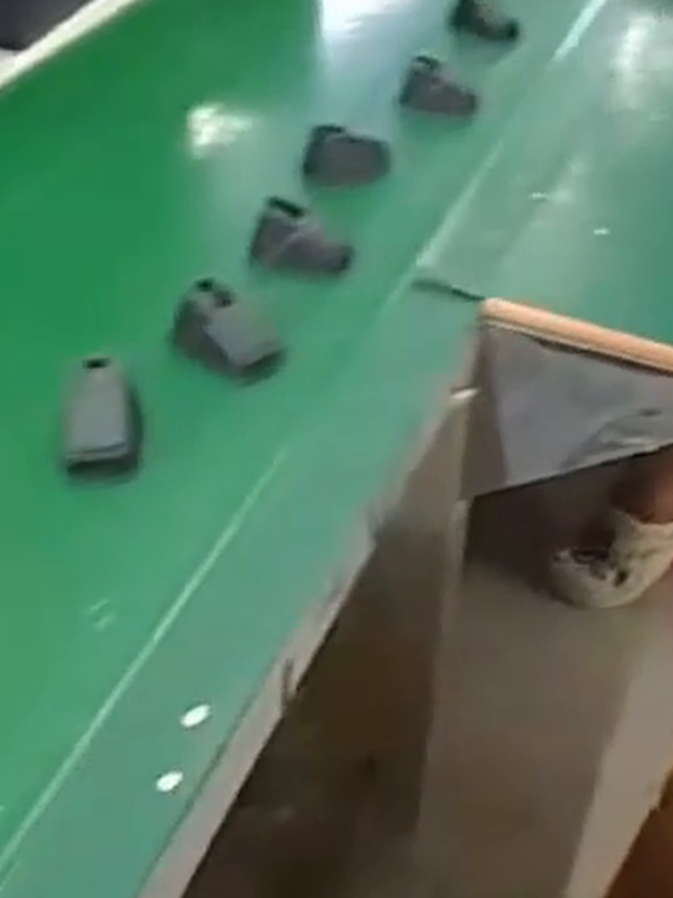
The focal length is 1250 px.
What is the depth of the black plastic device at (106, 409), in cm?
69.3
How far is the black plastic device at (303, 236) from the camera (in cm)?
85.5
